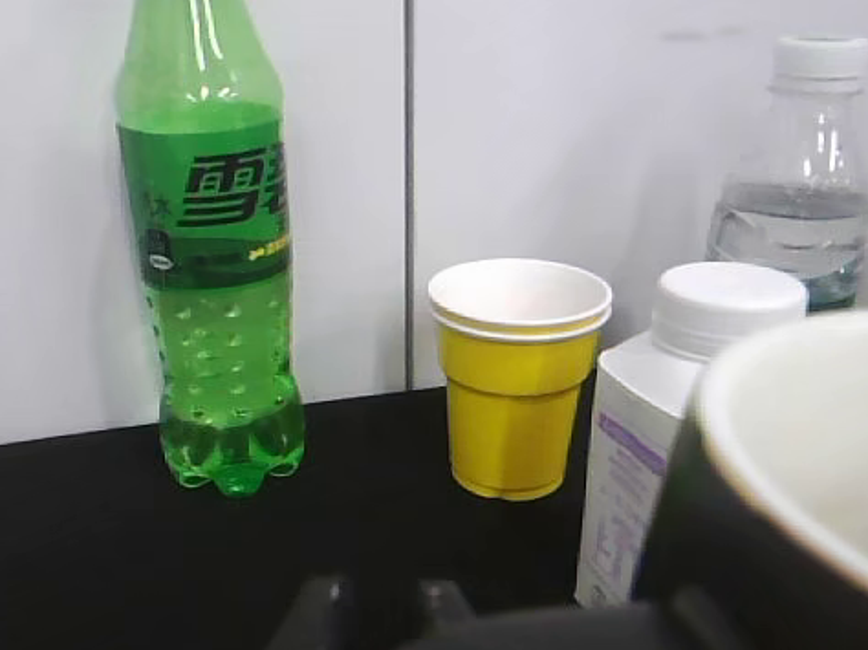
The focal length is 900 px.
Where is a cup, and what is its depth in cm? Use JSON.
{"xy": [499, 407], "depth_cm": 34.5}
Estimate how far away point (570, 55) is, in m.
0.40
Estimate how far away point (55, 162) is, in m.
0.36
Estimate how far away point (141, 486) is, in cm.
38.0
